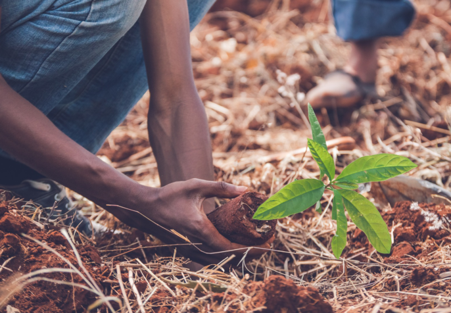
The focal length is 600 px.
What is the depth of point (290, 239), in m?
0.86
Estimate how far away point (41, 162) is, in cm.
70.2
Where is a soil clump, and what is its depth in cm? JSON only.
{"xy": [243, 220], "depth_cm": 71.4}
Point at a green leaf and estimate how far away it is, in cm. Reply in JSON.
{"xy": [375, 168], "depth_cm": 68.7}
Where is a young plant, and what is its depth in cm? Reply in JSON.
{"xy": [341, 192], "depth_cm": 70.8}
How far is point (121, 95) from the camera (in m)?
0.92
